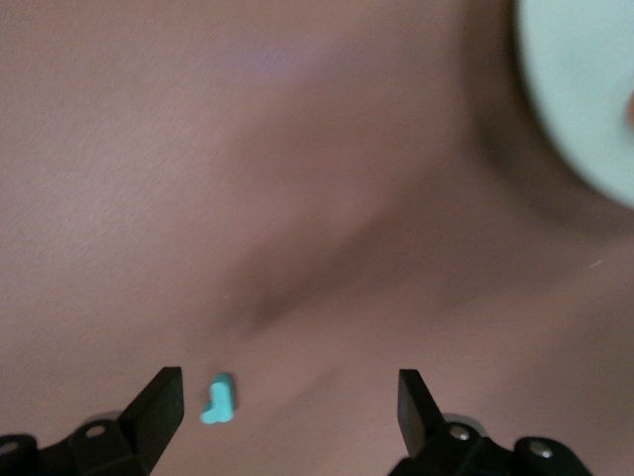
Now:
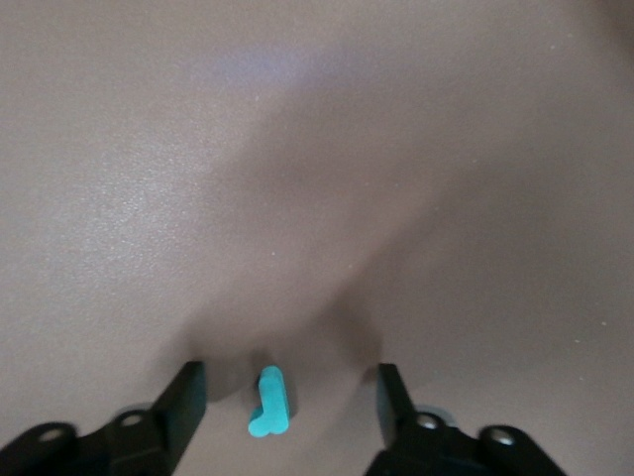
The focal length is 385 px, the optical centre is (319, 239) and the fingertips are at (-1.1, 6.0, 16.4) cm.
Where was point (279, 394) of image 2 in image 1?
[226, 394]
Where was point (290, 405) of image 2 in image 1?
[235, 400]
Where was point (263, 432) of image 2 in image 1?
[211, 421]
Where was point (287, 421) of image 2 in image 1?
[232, 413]
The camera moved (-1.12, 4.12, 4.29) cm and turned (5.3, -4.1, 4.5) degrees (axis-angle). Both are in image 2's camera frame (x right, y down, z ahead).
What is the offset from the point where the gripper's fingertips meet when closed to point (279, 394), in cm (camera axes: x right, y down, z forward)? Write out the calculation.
Same point in image 1: (226, 394)
Lens distortion: small
With the camera's turn undone = (226, 394) rotated by (-5.3, 4.1, -4.5) degrees = (265, 441)
Shift in y = 441 − 394 = 47 px
Pixels from centre = 441 − 239 = 202 px
Depth = (focal length × move down − pixels from centre × move ahead) / shift = (385 × 4.12 − 202 × 4.29) / 47 = (1586.2 − 866.58) / 47 = 719.62 / 47 = 15.3 cm
Right of the camera = (x − centre x) × depth / focal length = (279 − 319) × 15.3 / 385 = -1.6 cm
Down from the camera = (y − centre y) × depth / focal length = (394 − 239) × 15.3 / 385 = 6.2 cm
Offset = (right, down, depth) − fingertips = (-1.6, 6.2, 15.3) − (-1.1, 6.0, 16.4) = (-0.5, 0.2, -1.1) cm
Between the fingers? yes
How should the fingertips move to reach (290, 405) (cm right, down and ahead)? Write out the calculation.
Same point in image 1: (235, 400)
Lens distortion: small
With the camera's turn undone = (235, 400) rotated by (-5.3, 4.1, -4.5) degrees = (275, 447)
Shift in y = 447 − 405 = 42 px
Pixels from centre = 447 − 239 = 208 px
Depth = (focal length × move down − pixels from centre × move ahead) / shift = (385 × 4.12 − 208 × 4.29) / 42 = (1586.2 − 892.32) / 42 = 693.88 / 42 = 16.5 cm
Right of the camera = (x − centre x) × depth / focal length = (290 − 319) × 16.5 / 385 = -1.2 cm
Down from the camera = (y − centre y) × depth / focal length = (405 − 239) × 16.5 / 385 = 7.1 cm
Offset = (right, down, depth) − fingertips = (-1.2, 7.1, 16.5) − (-1.1, 6.0, 16.4) = (-0.1, 1.1, 0.1) cm
Between the fingers? maybe
